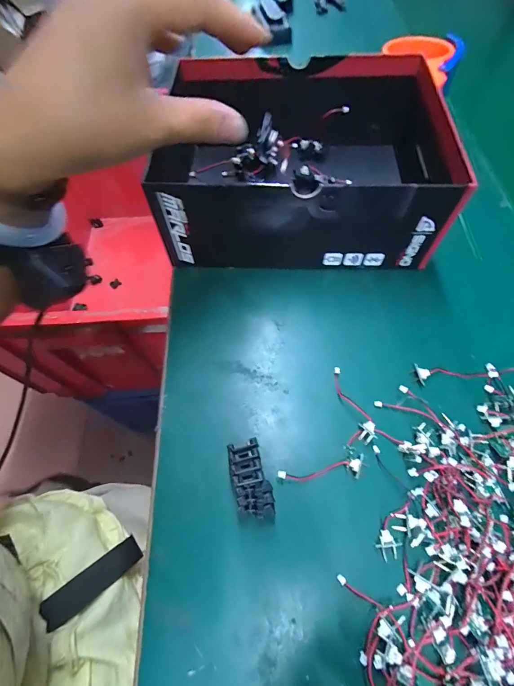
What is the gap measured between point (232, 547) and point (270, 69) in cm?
42.2

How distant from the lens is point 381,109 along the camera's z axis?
1.156 ft

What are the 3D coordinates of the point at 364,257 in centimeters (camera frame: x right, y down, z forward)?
(9.7, -7.7, 29.5)

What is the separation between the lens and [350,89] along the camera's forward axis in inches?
13.13

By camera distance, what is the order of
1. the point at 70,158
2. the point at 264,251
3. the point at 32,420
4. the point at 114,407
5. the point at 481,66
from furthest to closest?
the point at 481,66, the point at 32,420, the point at 114,407, the point at 264,251, the point at 70,158

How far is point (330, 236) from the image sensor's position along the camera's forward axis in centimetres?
27.5

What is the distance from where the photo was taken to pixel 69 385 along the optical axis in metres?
0.594

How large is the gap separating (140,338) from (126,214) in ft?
1.953

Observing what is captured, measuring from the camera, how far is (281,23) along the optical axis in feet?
1.767

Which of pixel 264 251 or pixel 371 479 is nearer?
pixel 371 479

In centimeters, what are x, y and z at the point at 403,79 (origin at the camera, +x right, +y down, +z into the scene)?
(14.5, -26.2, 32.5)

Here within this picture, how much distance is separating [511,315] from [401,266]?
0.100 metres

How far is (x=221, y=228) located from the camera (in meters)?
0.272

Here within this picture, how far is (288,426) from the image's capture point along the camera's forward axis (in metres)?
0.243

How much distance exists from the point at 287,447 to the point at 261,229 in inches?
6.90

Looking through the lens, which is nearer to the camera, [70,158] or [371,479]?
[70,158]

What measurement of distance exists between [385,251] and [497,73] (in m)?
1.929

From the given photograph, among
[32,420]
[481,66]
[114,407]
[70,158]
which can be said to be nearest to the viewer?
[70,158]

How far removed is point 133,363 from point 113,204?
1.460ft

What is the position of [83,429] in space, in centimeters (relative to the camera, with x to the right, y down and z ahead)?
(-49.6, 24.7, 93.8)

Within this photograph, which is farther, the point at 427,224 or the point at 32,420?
the point at 32,420

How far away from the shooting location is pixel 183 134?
0.587ft

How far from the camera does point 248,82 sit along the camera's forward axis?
331 millimetres
